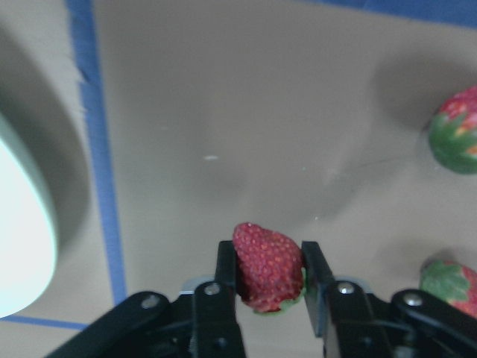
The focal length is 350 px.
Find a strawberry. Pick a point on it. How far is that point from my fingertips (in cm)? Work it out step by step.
Where the fingertips would meet: at (269, 262), depth ≈ 15.9 cm
Strawberry: at (269, 256), depth ≈ 13.3 cm
Ahead = object depth - fingertip depth = 13.3 - 15.9 = -2.6 cm
Right of the fingertips ≈ -0.2 cm
Down from the fingertips ≈ -0.9 cm
Total distance = √(ahead² + right² + down²) = √((-2.6)² + (-0.2)² + (-0.9)²) = 2.8 cm
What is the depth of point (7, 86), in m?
0.138
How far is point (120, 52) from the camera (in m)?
0.129
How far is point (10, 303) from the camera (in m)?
0.193
